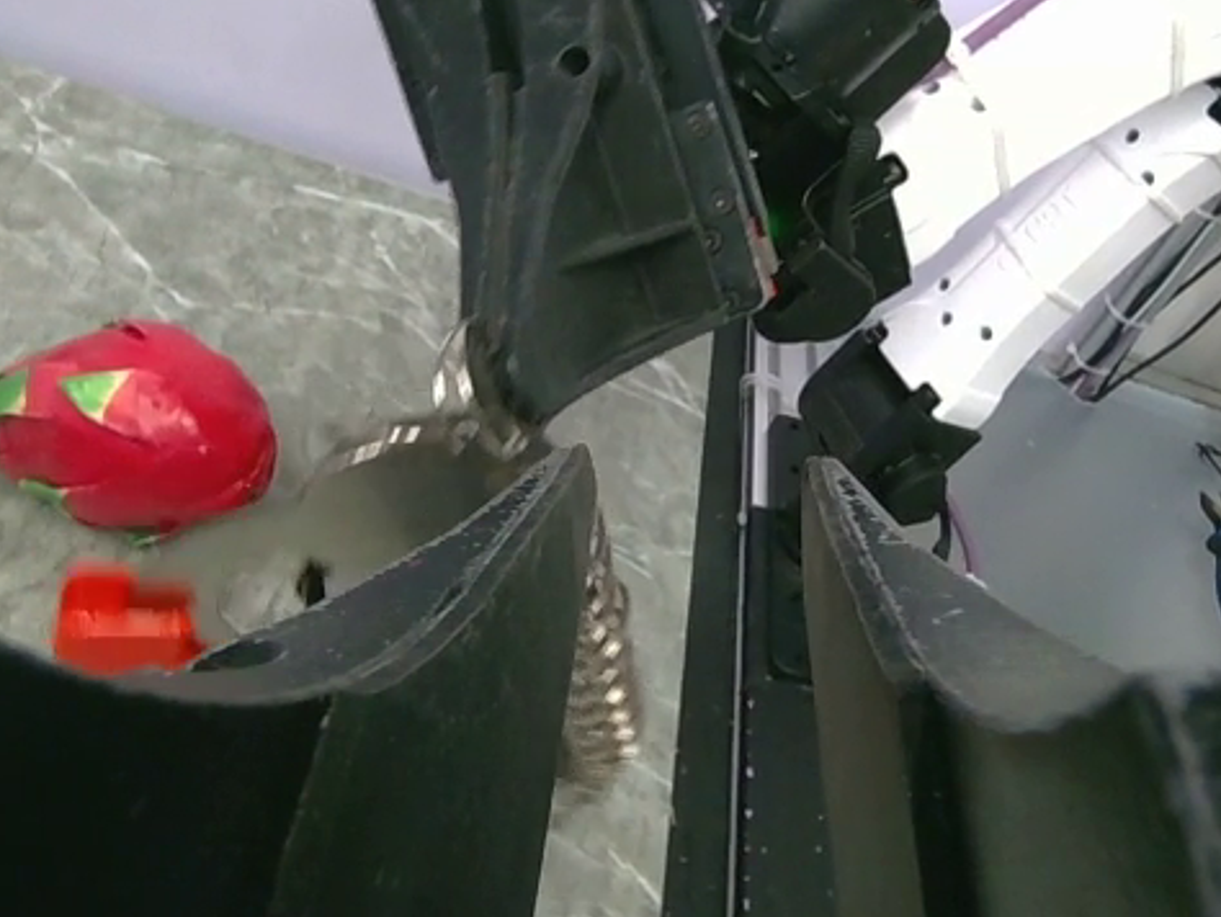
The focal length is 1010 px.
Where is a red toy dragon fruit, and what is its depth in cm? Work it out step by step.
Location: (132, 426)
Endpoints: (72, 341), (115, 527)
Size in pixels = sqrt((115 - 72)^2 + (527 - 341)^2) = 191 px
Actual size: about 8.2 cm
Depth = focal length * actual size / size in pixels = 1010 * 8.2 / 191 = 43.4 cm
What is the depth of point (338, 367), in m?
0.592
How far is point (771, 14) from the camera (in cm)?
29.4
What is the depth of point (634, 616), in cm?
53.7
